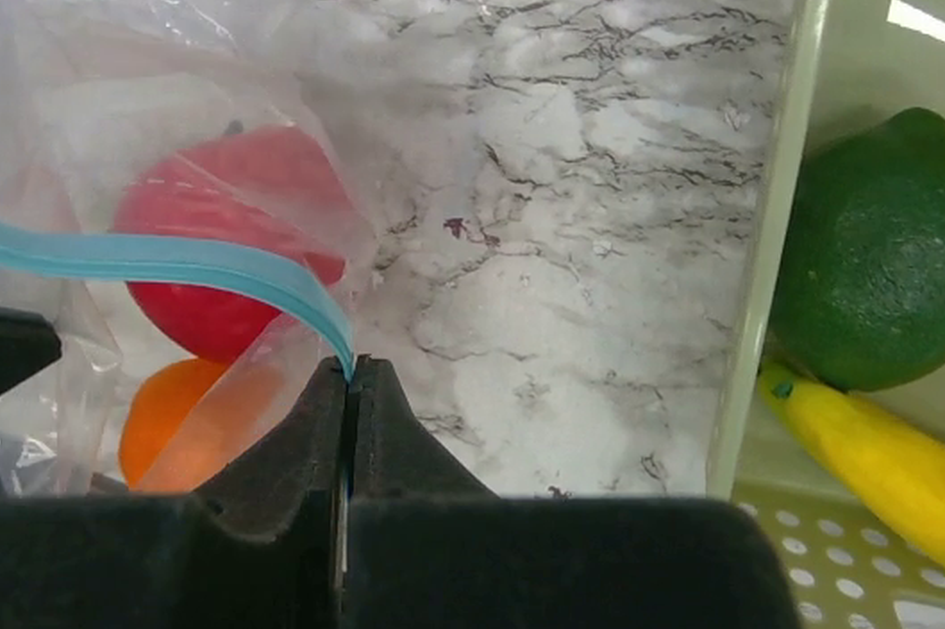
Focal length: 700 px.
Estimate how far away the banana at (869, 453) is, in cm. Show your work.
Actual size: about 2.7 cm
Edges: (847, 485), (897, 416)
Size in the image = sqrt((897 - 847)^2 + (485 - 416)^2) = 85 px
Distance = focal length * actual size / size in the image = 700 * 2.7 / 85 = 22.2 cm
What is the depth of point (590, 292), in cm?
29.5
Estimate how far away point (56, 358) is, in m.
0.228
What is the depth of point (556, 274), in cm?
29.7
